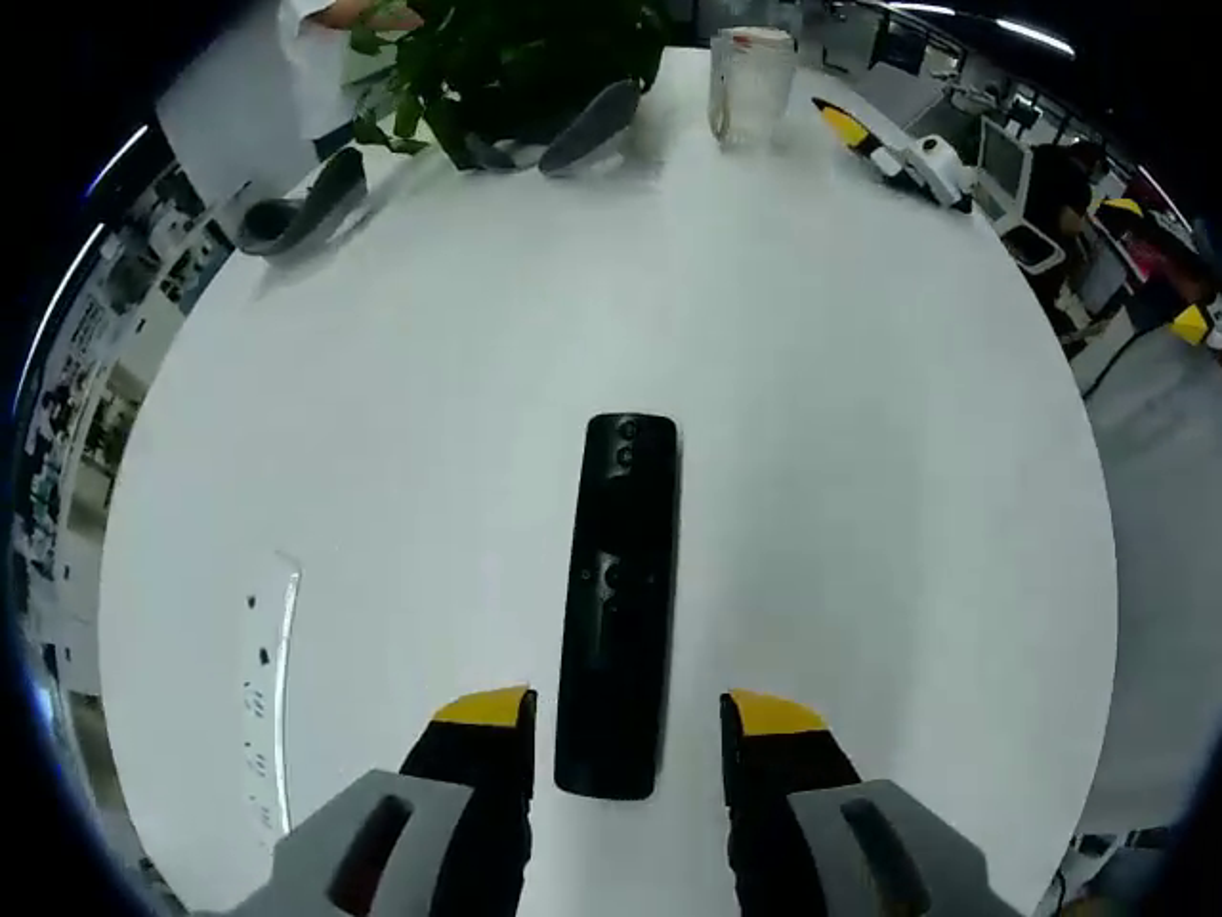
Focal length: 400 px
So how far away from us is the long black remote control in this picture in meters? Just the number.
0.145

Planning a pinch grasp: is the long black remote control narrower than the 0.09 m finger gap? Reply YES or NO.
YES

